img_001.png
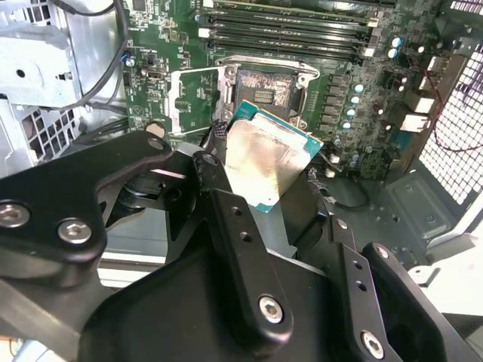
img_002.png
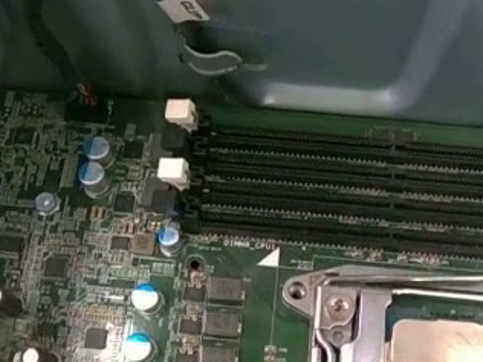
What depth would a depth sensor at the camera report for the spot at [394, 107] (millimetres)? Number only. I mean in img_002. 206
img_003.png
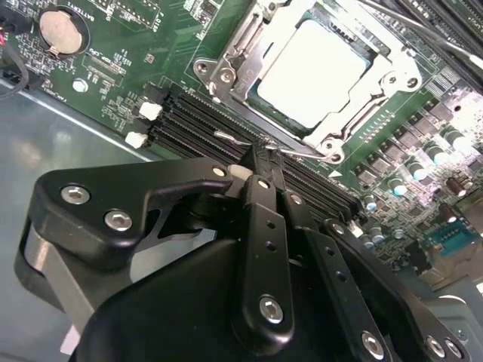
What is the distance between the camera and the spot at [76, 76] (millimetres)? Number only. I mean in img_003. 162
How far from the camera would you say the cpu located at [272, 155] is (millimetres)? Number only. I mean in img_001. 144
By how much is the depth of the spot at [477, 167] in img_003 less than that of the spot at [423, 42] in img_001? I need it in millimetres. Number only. 93
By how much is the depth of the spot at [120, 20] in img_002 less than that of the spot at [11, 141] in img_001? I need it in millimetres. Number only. 73
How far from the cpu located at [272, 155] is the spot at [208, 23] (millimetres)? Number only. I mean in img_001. 178
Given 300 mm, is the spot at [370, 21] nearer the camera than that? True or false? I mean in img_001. true
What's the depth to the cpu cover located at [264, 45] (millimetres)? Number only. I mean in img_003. 142
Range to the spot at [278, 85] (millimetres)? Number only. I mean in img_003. 151
